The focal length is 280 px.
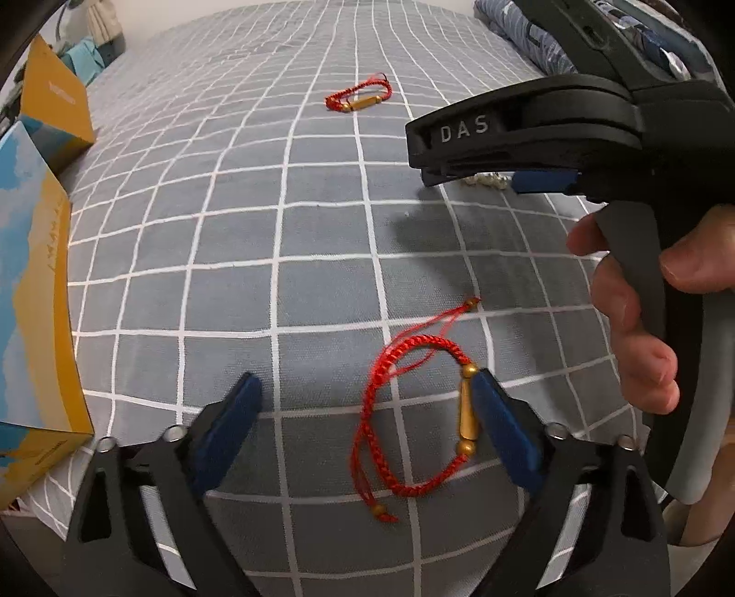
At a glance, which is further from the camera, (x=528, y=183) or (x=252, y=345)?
(x=528, y=183)

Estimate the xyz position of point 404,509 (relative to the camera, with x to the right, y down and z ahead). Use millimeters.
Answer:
(16, 83, 89)

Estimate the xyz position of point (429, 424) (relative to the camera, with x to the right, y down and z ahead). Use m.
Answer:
(0.026, 0.051, 0.108)

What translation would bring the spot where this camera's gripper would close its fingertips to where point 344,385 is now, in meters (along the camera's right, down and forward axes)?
(-0.009, 0.000, -0.018)

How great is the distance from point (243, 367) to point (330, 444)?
0.162 feet

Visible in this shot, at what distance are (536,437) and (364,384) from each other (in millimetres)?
70

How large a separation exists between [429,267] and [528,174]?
110 millimetres

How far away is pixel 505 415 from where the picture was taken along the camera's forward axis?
0.254 feet

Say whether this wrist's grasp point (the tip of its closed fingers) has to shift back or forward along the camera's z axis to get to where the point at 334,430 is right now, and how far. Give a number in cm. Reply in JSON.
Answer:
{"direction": "back", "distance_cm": 2.7}

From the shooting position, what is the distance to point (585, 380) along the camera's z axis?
12.1cm

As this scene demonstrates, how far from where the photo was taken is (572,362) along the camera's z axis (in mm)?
126

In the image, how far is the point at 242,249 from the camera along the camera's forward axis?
137mm

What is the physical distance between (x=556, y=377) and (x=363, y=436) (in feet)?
0.343

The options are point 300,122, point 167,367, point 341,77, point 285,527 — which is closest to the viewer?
point 285,527

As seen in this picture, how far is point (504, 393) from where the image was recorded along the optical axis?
0.288 ft

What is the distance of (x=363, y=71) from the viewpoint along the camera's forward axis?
0.281 metres

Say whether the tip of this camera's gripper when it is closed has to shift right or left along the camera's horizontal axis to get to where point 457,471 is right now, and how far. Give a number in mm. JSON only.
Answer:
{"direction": "right", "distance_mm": 38}

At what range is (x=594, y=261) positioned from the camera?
0.529ft

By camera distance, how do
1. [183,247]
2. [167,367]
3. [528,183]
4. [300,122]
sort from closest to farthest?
[167,367], [183,247], [528,183], [300,122]

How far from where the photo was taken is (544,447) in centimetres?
6.0

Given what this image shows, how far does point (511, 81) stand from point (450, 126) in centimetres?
51.6

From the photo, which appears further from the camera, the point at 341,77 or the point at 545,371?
the point at 341,77

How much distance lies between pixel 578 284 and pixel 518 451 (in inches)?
5.55

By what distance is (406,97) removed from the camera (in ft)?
0.781

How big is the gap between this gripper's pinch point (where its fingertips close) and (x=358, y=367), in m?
0.016

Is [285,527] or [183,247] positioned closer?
[285,527]

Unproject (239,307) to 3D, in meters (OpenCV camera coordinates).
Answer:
(-0.060, 0.003, 0.124)
